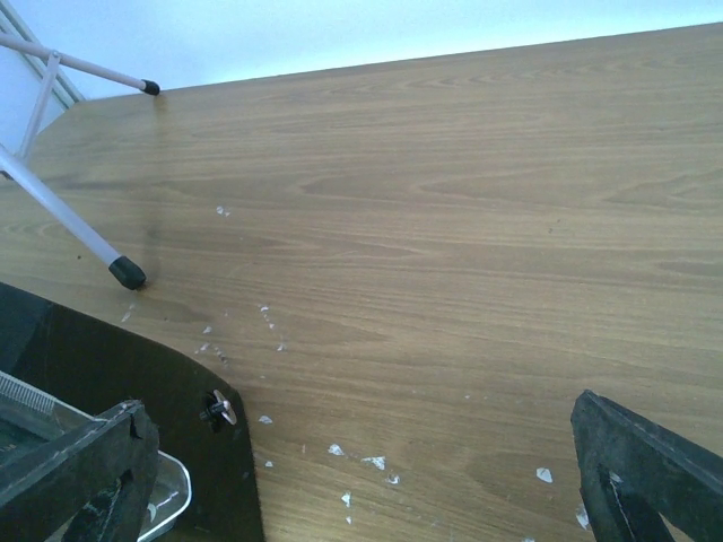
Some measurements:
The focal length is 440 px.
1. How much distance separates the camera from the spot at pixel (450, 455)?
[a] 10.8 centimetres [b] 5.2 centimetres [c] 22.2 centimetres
c
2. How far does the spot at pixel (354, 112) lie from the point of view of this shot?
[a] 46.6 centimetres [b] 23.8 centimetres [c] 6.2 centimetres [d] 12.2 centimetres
a
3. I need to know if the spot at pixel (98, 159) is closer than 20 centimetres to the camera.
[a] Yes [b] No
b
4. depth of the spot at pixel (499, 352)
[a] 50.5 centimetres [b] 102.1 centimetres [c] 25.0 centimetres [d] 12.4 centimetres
c
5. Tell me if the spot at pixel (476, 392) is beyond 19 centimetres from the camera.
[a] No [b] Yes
b
